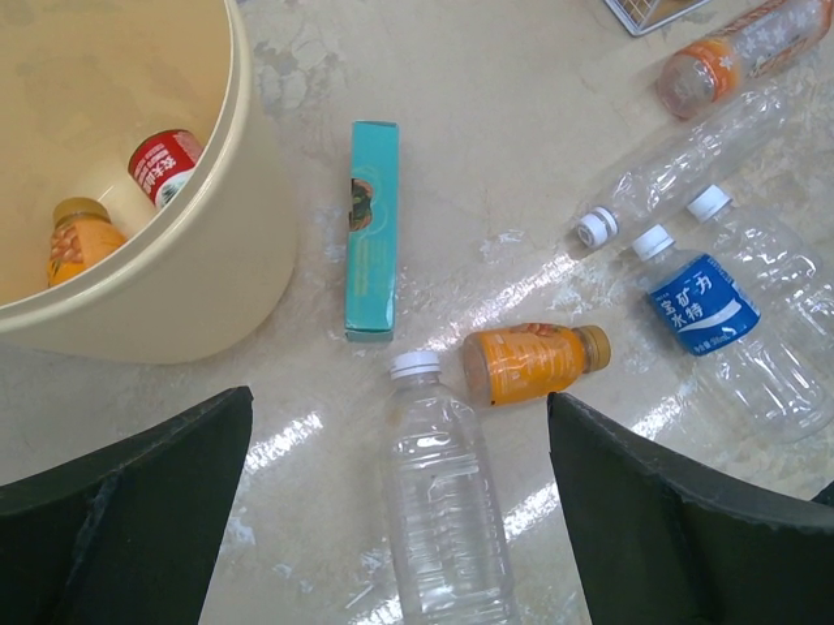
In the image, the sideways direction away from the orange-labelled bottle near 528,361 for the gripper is left.
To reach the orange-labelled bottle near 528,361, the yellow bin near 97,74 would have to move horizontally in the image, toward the right.
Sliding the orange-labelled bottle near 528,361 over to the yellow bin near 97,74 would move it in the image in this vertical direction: up.
